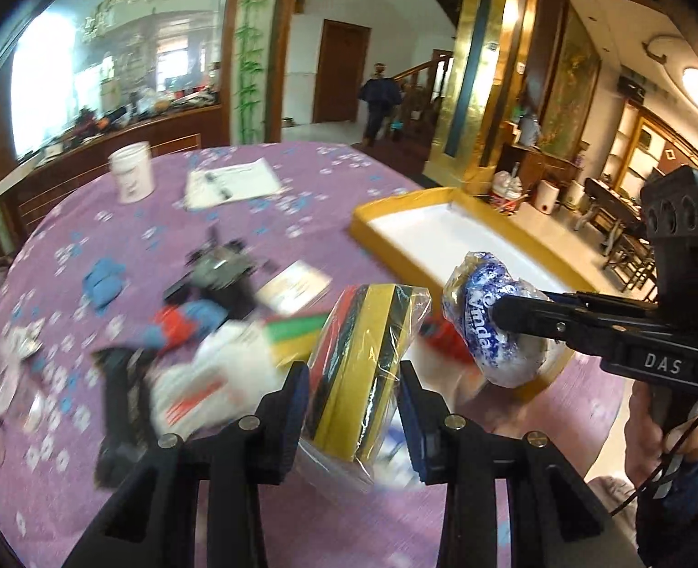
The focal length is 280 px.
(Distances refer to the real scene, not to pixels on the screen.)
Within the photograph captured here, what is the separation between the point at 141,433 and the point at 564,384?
399 millimetres

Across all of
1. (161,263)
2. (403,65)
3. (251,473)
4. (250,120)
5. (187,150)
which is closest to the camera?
(251,473)

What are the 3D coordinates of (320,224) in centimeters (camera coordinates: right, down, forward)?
(-4.1, -8.7, 40.4)

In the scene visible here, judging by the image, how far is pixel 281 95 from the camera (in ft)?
3.577

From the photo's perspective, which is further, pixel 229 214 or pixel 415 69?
pixel 415 69

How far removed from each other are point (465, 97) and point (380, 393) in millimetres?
2318

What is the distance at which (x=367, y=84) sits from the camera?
99.79 inches

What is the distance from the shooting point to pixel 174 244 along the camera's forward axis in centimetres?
33.5

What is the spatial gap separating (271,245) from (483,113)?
2044 mm

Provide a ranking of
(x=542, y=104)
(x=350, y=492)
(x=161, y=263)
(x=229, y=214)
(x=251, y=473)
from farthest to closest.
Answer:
(x=542, y=104) > (x=229, y=214) > (x=161, y=263) > (x=350, y=492) > (x=251, y=473)

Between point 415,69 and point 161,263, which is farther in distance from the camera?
point 415,69

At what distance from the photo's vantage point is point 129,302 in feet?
0.821

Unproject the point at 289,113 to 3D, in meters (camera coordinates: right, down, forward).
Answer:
(-1.010, -2.901, 4.077)

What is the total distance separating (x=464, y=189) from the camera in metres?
2.074

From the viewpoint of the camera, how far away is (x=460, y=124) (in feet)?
5.940

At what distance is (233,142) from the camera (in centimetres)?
121.1

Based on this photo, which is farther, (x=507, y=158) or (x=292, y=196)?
(x=507, y=158)

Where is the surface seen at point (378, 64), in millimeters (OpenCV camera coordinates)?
(333, -2599, 2561)

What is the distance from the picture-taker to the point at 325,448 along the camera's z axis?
0.094m

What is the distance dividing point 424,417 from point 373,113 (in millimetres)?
3388

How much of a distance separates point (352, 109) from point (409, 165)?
2.812m

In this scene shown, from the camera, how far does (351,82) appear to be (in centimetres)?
415.9

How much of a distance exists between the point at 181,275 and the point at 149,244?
10.8 centimetres
